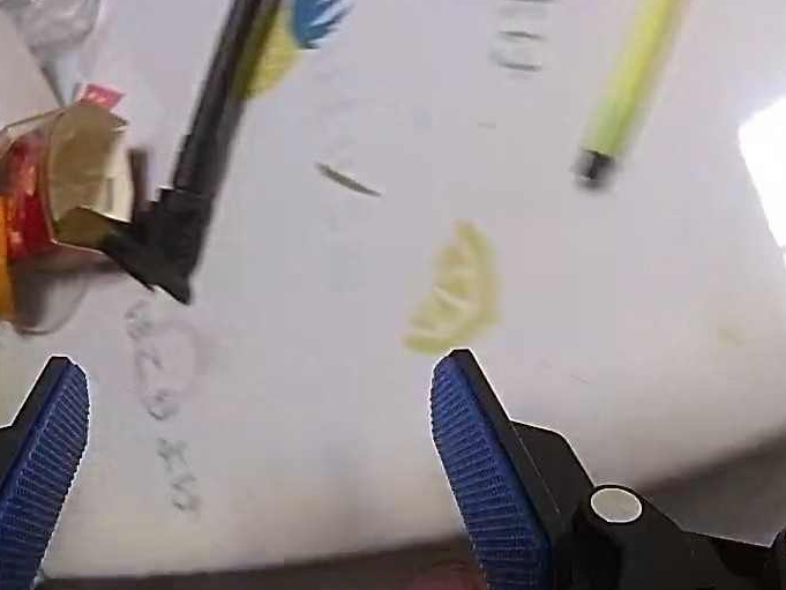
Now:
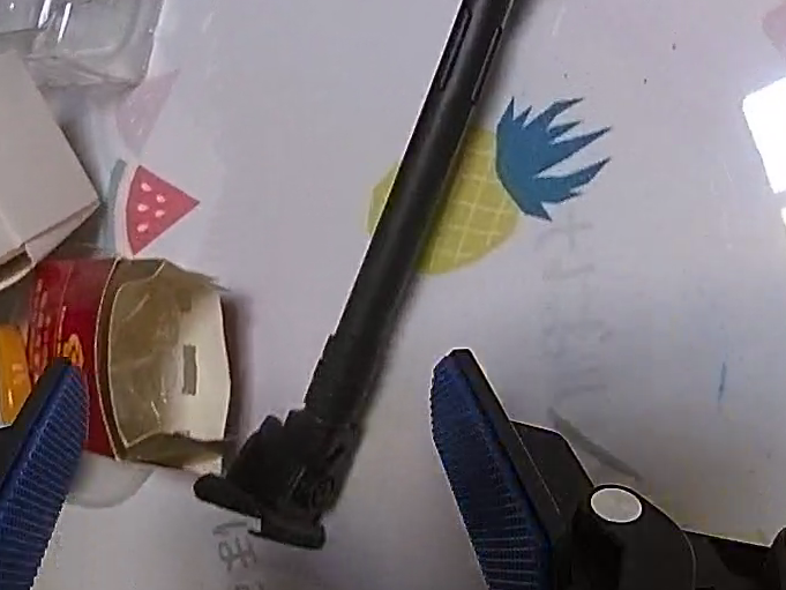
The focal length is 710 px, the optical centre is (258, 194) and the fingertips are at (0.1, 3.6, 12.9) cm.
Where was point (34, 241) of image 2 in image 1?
[13, 127]
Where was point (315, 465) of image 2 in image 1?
[177, 225]
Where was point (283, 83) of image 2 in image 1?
[175, 9]
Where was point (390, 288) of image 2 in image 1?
[220, 105]
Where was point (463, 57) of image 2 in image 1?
out of view
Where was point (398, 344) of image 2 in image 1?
[234, 146]
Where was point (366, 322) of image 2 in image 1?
[206, 128]
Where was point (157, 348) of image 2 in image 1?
[90, 182]
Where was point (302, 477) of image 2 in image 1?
[168, 231]
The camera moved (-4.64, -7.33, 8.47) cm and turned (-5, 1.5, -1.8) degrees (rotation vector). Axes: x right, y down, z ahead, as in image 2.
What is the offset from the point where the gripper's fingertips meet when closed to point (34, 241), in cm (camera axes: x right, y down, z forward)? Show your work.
In image 1: (13, 127)
Lens distortion: small
With the camera's turn undone = (13, 127) rotated by (5, -1.5, 1.8) degrees = (-8, 55)
Disparity in y = 55 - 241 = -186 px
Pixels from centre = 55 - 194 = -139 px
Depth = (focal length · move down - pixels from centre · move ahead) / disparity = (710 · (-7.33) - (-139) · 8.47) / (-186) = (-5204.3 - (-1177.33)) / (-186) = -4026.97 / (-186) = 21.7 cm
Right of the camera ≈ -7.1 cm
Down from the camera ≈ 1.5 cm
From the fingertips = (right, down, depth) - fingertips = (-7.1, 1.5, 21.7) - (0.1, 3.6, 12.9) = (-7.2, -2.1, 8.8) cm
If I closed now, would that point be between the fingertips? no
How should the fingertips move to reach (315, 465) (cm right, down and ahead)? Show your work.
In image 1: (177, 225)
Lens distortion: small
With the camera's turn undone = (177, 225) rotated by (5, -1.5, 1.8) degrees = (158, 160)
Disparity in y = 160 - 465 = -305 px
Pixels from centre = 160 - 194 = -34 px
Depth = (focal length · move down - pixels from centre · move ahead) / disparity = (710 · (-7.33) - (-34) · 8.47) / (-305) = (-5204.3 - (-287.98)) / (-305) = -4916.32 / (-305) = 16.1 cm
Right of the camera ≈ 1.4 cm
Down from the camera ≈ 6.5 cm
From the fingertips = (right, down, depth) - fingertips = (1.4, 6.5, 16.1) - (0.1, 3.6, 12.9) = (1.3, 2.9, 3.2) cm
If I closed now, would that point be between the fingertips? no
